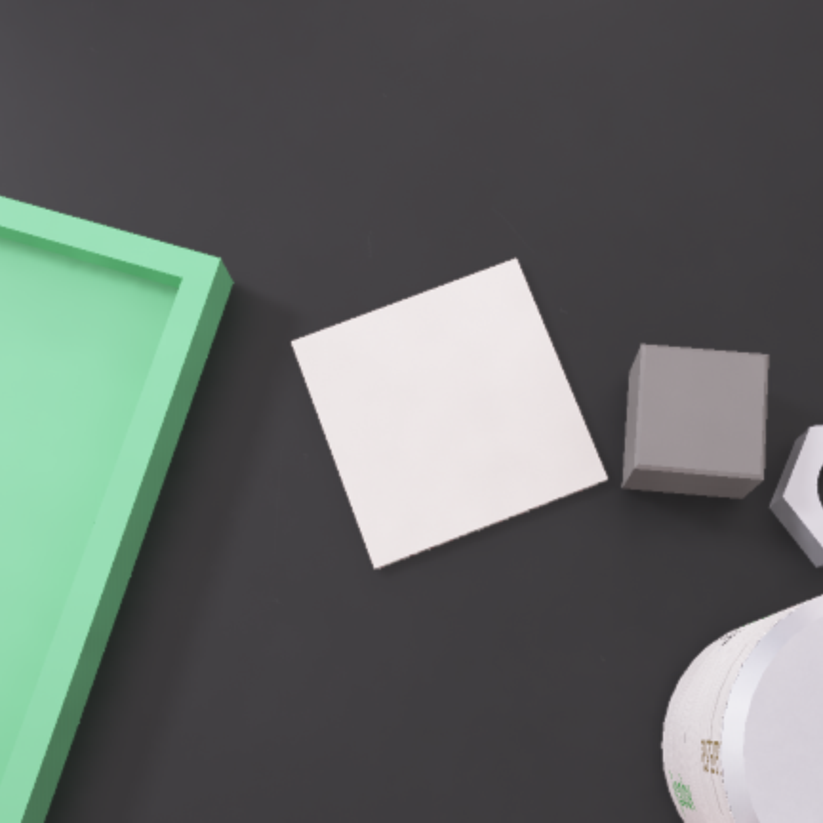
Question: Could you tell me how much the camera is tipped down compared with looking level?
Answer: 77°

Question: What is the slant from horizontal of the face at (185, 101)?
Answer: 0°

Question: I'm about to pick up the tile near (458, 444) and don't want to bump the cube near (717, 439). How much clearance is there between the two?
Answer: 0.5 cm

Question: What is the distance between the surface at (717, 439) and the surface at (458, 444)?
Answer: 7.9 cm

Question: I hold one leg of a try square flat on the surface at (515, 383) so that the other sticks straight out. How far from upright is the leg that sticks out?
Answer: 0°

